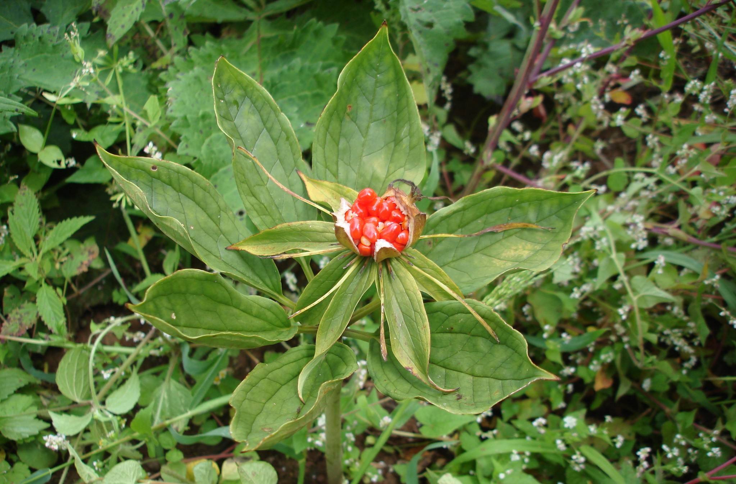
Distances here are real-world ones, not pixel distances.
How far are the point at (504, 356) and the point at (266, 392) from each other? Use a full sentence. The 3D distance between the point at (504, 356) and the point at (266, 392) comes to 4.8 inches.
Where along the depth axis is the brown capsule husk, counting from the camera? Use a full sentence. Looking through the camera, the brown capsule husk is about 12.7 inches away.
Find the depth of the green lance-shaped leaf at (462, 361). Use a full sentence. The distance between the lens and the green lance-shaped leaf at (462, 361) is 13.4 inches.
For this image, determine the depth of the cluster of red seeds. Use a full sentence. The estimated depth of the cluster of red seeds from the camera is 13.1 inches.
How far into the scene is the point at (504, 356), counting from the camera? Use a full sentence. From the look of it, the point at (504, 356) is 13.0 inches from the camera.
